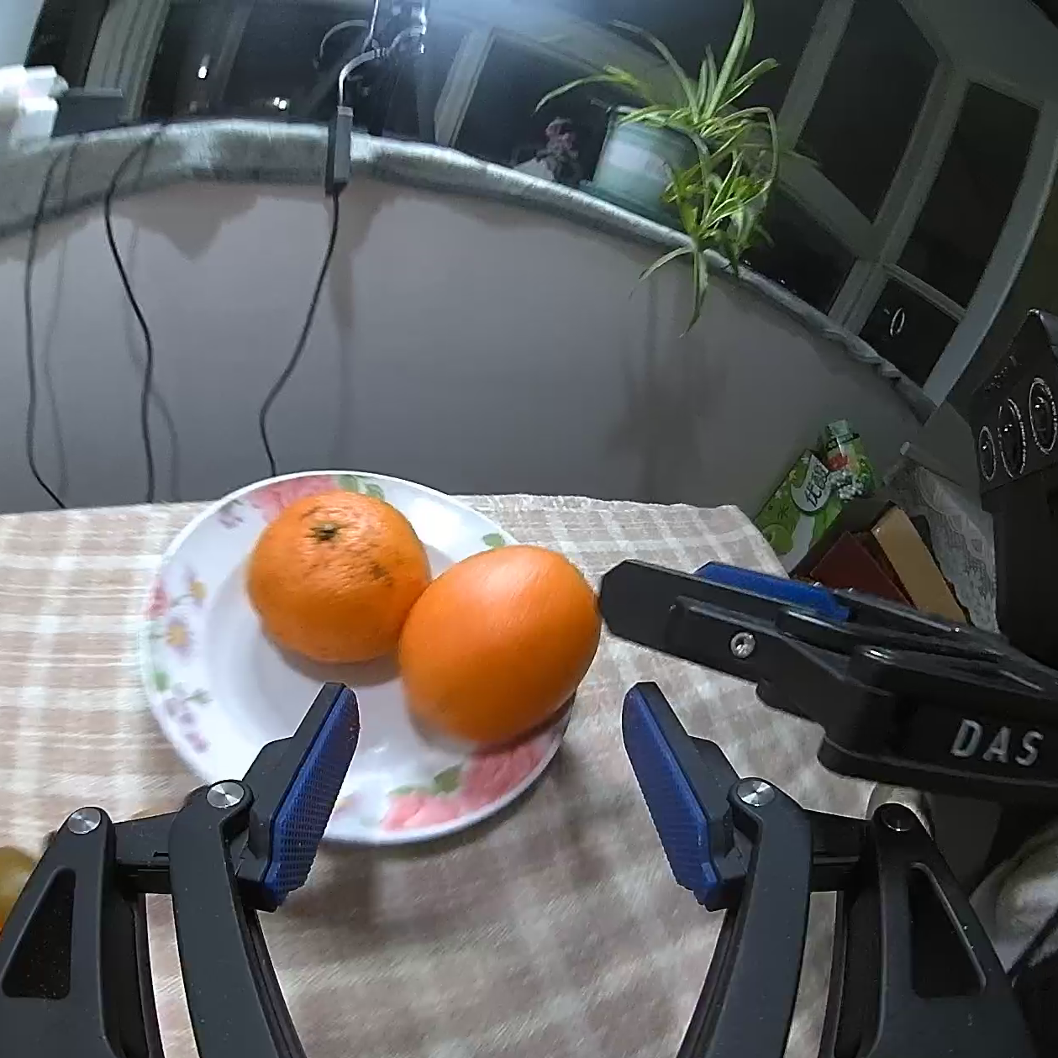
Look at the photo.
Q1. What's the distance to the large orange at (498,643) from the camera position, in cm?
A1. roughly 16.1 cm

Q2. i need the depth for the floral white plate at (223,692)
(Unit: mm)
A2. roughly 172 mm

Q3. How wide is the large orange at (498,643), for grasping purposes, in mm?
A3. roughly 74 mm

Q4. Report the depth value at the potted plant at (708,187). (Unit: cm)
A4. roughly 29.2 cm

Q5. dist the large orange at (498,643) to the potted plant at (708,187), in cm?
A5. roughly 37.2 cm

